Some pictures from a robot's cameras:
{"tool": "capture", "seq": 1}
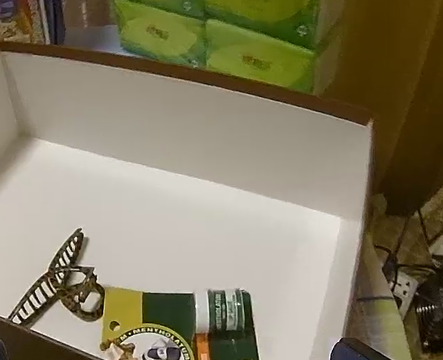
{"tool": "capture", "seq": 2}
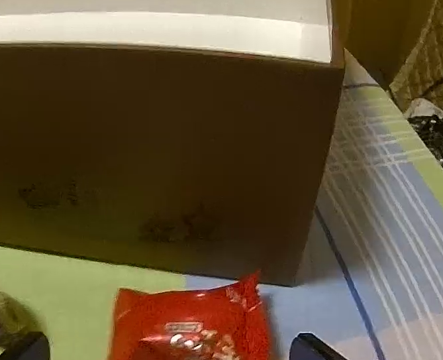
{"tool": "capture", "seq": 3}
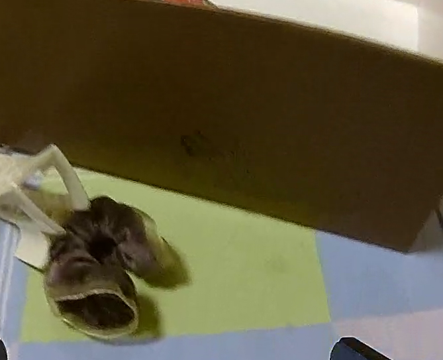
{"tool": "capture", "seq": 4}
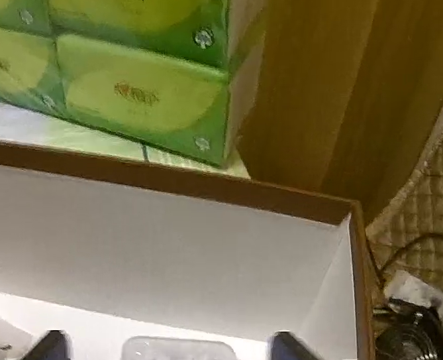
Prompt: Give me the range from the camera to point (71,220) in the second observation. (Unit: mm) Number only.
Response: 209

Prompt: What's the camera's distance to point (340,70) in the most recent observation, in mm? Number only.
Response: 654

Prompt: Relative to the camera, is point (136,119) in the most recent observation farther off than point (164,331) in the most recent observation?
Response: yes

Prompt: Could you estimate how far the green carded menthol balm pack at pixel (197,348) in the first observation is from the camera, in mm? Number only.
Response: 337

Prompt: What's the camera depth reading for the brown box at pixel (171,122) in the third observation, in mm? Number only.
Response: 223

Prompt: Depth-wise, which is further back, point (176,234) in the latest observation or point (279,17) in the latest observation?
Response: point (279,17) in the latest observation

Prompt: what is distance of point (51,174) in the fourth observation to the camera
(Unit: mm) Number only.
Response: 197

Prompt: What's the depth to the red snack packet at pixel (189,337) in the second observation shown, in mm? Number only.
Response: 174

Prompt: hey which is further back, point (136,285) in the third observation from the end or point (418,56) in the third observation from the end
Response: point (418,56) in the third observation from the end

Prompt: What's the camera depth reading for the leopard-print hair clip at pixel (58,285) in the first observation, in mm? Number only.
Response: 354

